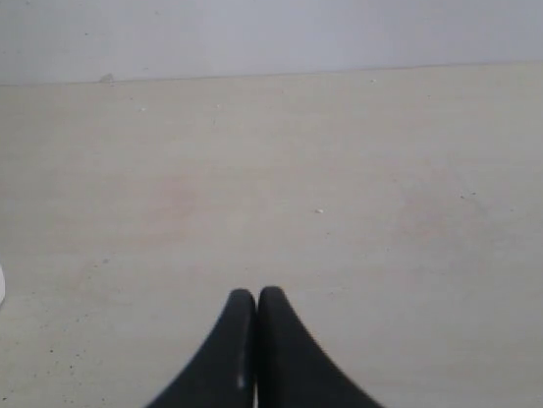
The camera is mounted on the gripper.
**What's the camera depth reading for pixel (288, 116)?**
The camera is 0.587 m from pixel (288, 116).

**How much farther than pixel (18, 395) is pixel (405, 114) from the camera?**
Depth difference is 0.275 m.

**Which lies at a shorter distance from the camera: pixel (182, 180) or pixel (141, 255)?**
Pixel (141, 255) is nearer the lens.

